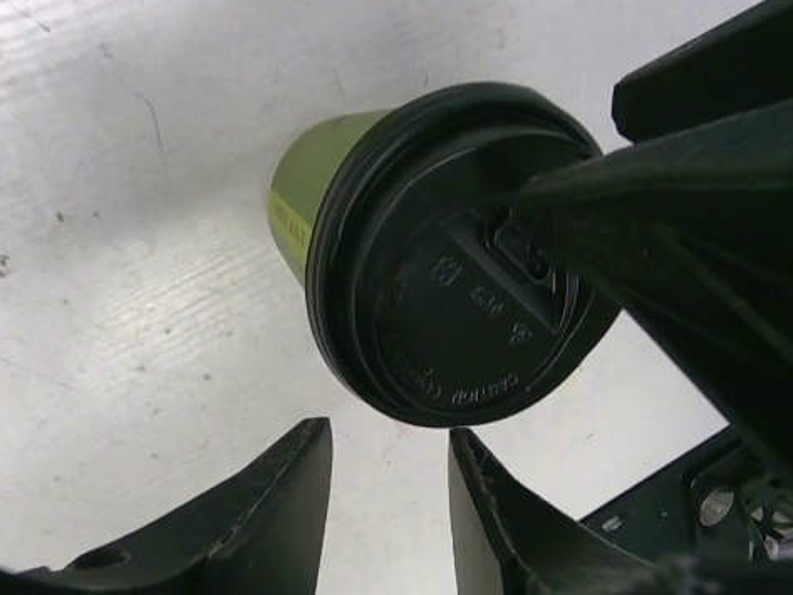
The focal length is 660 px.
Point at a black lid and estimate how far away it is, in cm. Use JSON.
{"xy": [440, 315], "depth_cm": 16.1}
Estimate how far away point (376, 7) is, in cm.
24.1
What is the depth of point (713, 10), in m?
0.303
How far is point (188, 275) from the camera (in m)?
0.249
